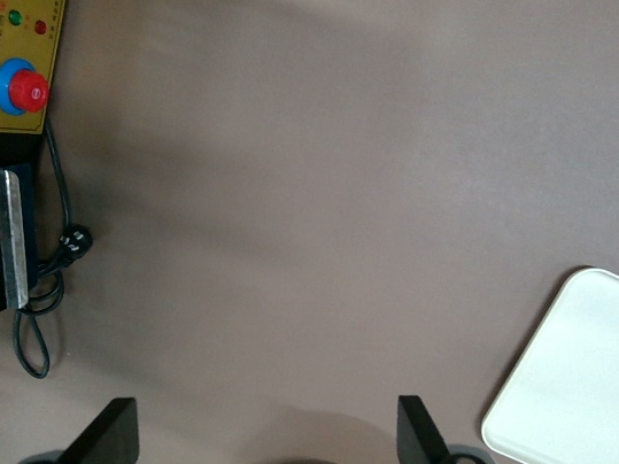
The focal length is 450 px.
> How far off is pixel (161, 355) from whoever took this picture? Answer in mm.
Looks like 561 millimetres.
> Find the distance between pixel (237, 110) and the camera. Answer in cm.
It's about 50.3 centimetres away.
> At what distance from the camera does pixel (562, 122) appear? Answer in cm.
Approximately 47.8 centimetres.
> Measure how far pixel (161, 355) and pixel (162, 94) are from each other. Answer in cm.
About 31.5 centimetres, straight-line.
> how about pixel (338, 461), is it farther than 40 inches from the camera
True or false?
False.
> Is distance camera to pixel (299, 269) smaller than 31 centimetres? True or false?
False.
